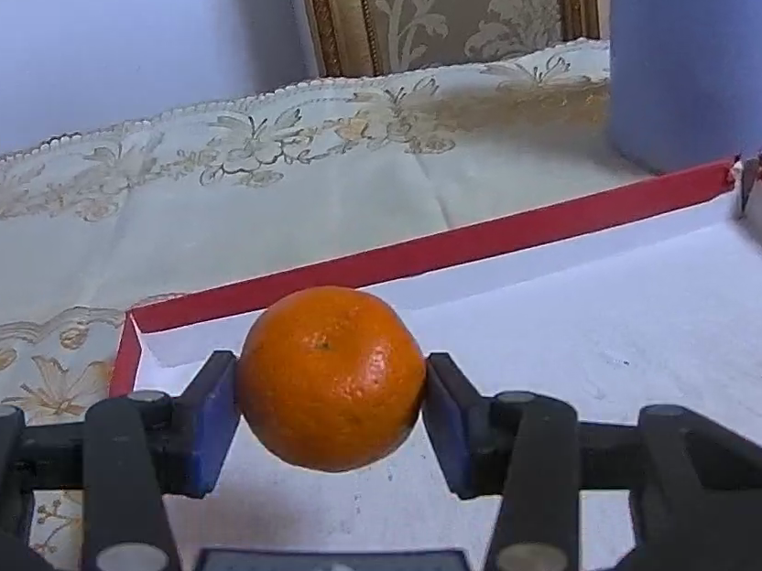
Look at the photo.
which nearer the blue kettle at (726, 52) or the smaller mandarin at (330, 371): the smaller mandarin
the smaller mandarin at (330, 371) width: 3.7 cm
